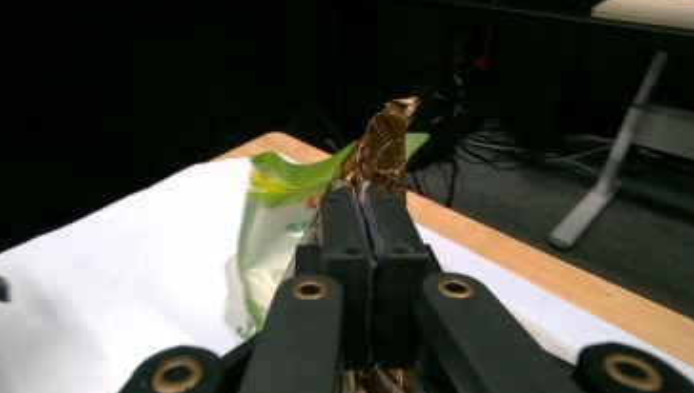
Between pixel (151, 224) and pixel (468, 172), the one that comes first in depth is pixel (151, 224).
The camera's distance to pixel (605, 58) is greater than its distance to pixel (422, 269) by 1.64 m.
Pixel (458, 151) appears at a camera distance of 1.96 m.
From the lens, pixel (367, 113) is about 1.82 m away.
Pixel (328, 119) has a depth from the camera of 1.64 m.
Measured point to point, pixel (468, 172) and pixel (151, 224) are 1.52 m apart.
